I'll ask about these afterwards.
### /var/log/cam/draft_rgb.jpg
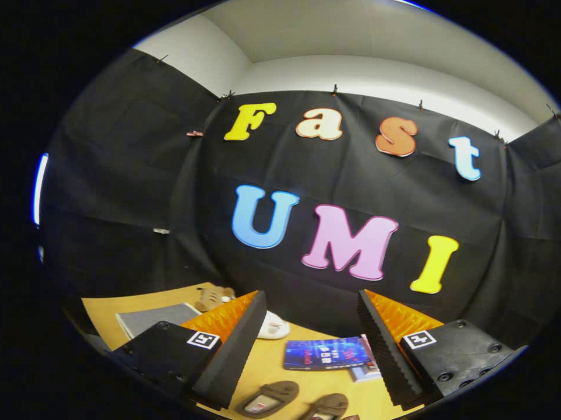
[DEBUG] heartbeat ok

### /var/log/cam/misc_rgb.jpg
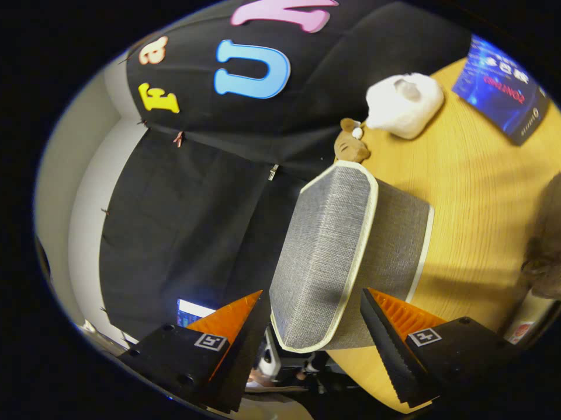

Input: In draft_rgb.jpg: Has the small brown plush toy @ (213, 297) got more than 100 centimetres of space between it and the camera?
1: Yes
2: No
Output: 2
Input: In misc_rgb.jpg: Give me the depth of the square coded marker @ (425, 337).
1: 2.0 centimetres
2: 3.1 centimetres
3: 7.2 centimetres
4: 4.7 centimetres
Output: 4
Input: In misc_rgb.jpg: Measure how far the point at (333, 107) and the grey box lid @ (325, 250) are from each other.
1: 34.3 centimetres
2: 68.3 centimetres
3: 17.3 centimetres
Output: 2
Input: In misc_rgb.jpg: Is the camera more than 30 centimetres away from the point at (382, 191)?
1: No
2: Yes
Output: 1
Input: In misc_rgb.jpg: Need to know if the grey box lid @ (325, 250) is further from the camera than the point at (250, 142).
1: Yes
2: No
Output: 2
